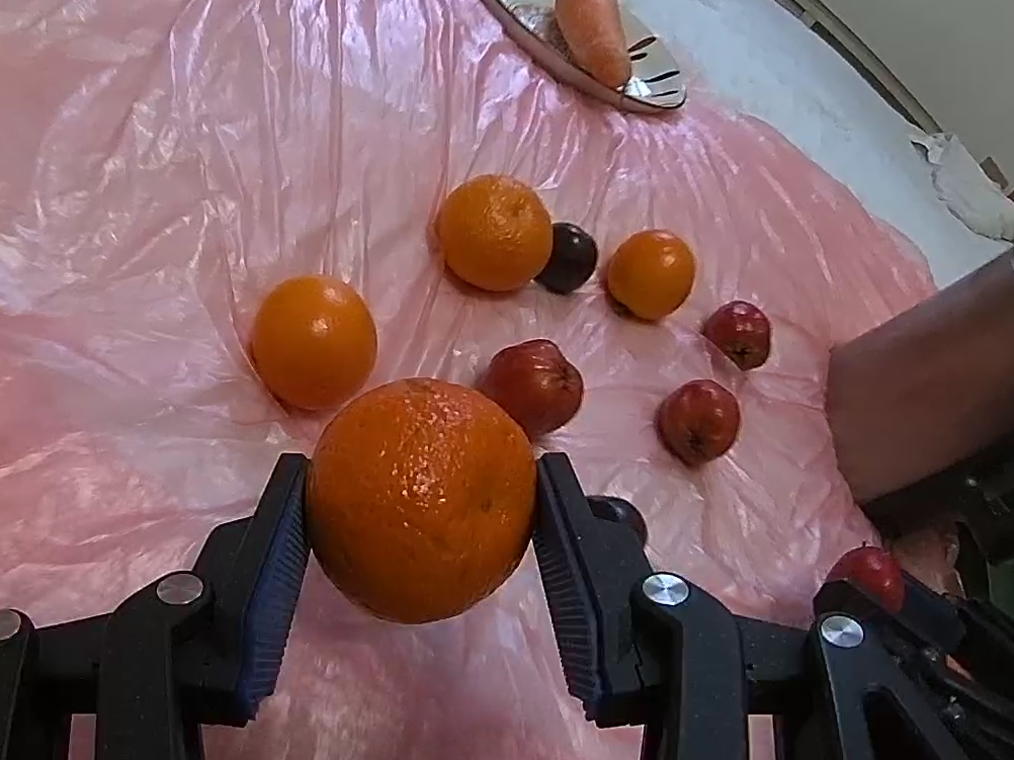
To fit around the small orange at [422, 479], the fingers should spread 3.9 cm.
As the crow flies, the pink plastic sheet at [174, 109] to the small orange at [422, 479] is 16.7 cm.
